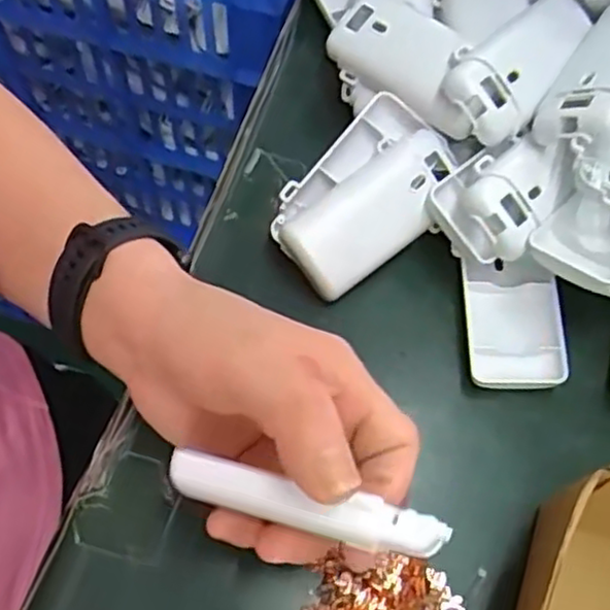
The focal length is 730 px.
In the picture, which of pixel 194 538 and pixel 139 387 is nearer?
pixel 139 387

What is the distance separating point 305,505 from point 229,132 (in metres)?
0.429

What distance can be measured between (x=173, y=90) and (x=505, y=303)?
33.2 centimetres

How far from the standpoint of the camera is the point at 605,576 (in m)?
0.300

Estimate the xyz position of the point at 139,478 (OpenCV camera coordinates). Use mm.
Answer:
(-74, 78, 318)

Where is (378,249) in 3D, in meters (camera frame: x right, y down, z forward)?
(0.036, -0.026, 0.357)

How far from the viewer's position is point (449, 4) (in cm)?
39.5

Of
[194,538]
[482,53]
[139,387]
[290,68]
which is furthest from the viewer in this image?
[290,68]

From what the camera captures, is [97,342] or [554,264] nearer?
[97,342]

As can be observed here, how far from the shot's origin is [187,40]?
0.534 meters

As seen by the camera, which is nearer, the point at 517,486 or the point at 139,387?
the point at 139,387

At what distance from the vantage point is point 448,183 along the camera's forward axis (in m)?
0.354

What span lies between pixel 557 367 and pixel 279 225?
14.9 cm

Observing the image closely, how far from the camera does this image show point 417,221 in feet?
1.175

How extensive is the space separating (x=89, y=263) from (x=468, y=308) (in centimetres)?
18.4

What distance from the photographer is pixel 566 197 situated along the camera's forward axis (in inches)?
13.31

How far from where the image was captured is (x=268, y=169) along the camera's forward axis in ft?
1.296

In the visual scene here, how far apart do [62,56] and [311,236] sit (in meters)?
0.343

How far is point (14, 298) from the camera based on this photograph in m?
0.323

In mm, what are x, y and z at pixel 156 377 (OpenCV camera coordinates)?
(-54, 26, 261)

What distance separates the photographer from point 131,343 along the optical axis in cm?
26.3

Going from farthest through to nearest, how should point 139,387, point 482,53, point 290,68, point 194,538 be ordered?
1. point 290,68
2. point 482,53
3. point 194,538
4. point 139,387

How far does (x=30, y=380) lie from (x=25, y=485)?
79 mm
